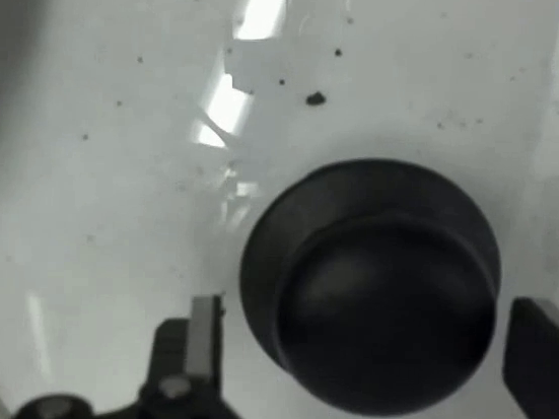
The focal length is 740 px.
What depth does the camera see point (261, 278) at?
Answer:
19.2cm
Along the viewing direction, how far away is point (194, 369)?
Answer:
12.9cm
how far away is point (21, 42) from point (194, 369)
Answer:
11.2cm
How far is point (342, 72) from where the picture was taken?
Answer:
19.9cm
